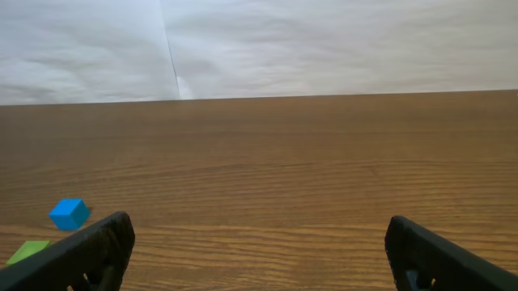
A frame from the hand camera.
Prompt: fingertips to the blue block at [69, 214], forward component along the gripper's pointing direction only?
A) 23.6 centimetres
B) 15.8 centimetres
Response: B

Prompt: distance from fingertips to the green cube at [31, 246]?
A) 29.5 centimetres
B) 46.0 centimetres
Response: A

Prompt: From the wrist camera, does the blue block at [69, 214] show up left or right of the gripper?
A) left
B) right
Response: A

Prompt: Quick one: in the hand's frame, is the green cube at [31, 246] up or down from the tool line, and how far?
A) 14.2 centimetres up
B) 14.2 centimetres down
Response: B

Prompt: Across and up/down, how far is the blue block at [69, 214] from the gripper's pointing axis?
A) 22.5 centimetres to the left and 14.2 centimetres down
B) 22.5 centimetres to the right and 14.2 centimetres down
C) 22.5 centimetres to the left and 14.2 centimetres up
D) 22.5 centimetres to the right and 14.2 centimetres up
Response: A

